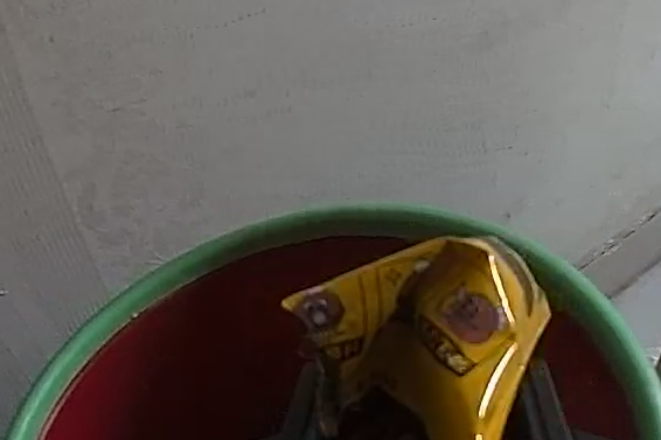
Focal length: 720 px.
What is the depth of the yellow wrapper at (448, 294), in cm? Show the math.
Real span ≈ 2.6 cm
Edge pixels: (389, 395), (482, 237)
Apparent span = sqrt((482 - 389)^2 + (395 - 237)^2) = 183 px
Depth = focal length * real span / apparent span = 720 * 2.6 / 183 = 10.2 cm
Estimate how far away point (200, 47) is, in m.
0.365
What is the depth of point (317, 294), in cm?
10.3
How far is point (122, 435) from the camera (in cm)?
29.1
